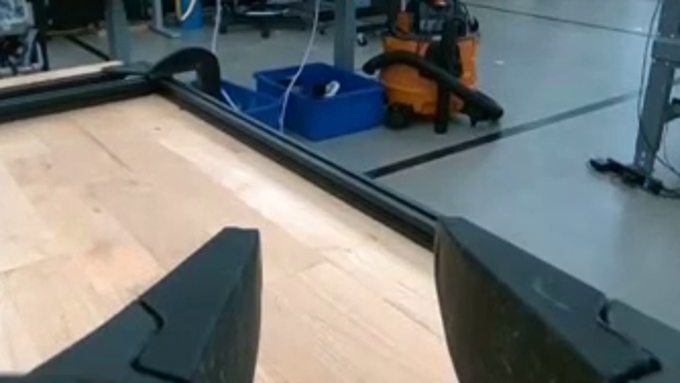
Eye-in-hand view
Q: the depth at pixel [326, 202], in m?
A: 0.53 meters
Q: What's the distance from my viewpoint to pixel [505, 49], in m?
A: 4.05 meters
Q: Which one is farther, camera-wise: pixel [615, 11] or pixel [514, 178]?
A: pixel [615, 11]
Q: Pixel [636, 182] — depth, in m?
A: 2.46 meters
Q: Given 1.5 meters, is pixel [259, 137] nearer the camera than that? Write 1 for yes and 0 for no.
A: 1
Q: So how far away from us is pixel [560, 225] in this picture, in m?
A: 2.17 meters
